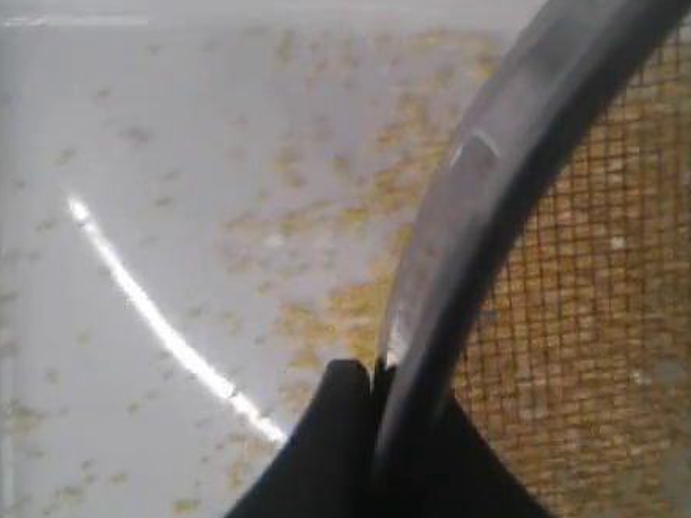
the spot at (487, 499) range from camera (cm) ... 8
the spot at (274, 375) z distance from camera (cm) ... 18
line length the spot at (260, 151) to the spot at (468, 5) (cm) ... 5
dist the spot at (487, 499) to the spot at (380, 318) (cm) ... 10
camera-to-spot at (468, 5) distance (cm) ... 16
